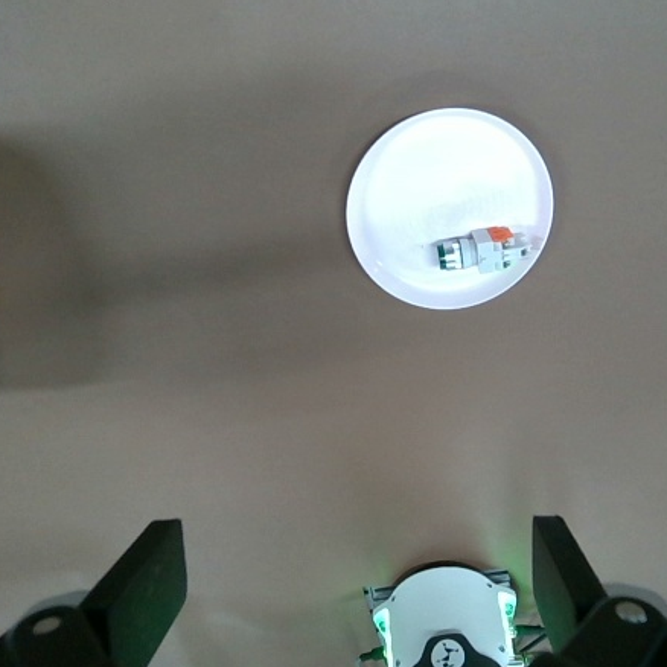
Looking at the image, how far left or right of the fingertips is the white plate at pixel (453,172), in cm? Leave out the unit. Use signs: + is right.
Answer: +6.3
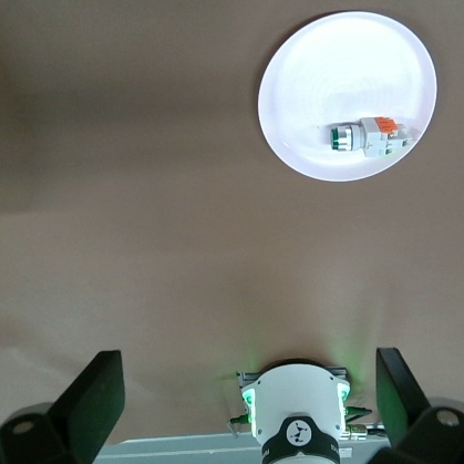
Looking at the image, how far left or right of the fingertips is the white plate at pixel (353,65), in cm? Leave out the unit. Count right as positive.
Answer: +9.1
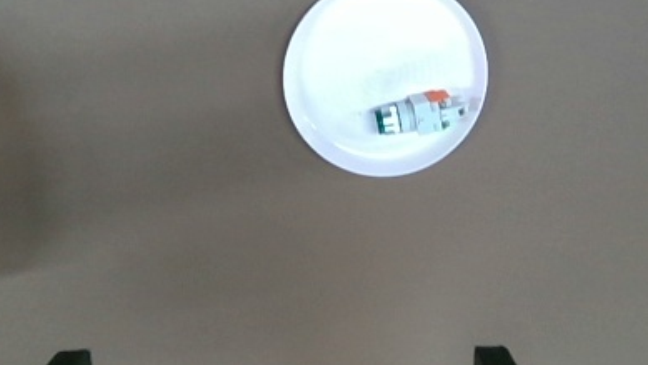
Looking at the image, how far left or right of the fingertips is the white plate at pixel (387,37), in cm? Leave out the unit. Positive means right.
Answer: +7.0
